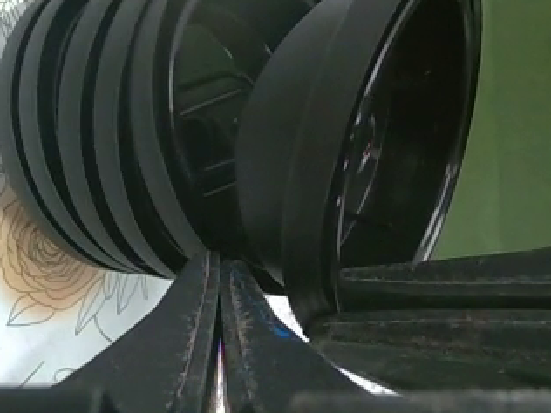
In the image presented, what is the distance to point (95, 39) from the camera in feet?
0.496

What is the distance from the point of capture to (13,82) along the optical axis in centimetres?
16.6

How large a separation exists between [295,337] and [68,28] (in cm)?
10.3

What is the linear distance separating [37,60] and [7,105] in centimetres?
1.6

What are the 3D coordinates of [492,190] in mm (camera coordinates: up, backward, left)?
(8, -334, -103)

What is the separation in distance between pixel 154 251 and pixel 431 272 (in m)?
0.064

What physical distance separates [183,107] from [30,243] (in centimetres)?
7.7

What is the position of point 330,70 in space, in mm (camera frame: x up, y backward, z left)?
(24, -120, -9)

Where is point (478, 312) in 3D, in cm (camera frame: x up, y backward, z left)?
(-1.8, -11.8, -3.4)

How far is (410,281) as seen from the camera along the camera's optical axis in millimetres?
126

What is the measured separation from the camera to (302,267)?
0.409ft

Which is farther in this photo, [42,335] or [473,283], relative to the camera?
[42,335]

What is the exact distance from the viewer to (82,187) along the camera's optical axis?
6.19 inches

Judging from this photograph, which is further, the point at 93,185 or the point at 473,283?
the point at 93,185

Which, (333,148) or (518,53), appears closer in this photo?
(333,148)

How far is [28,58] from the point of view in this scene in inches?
6.43

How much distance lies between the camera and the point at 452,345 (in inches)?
4.62

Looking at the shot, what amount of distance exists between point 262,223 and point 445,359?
0.141 feet

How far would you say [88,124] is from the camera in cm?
15.2

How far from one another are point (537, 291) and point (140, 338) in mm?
65

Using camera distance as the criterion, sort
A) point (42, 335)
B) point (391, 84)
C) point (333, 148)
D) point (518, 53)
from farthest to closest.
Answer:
point (518, 53)
point (42, 335)
point (391, 84)
point (333, 148)

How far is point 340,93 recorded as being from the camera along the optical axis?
118mm

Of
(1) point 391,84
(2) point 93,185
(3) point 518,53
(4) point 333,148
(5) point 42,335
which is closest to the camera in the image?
(4) point 333,148
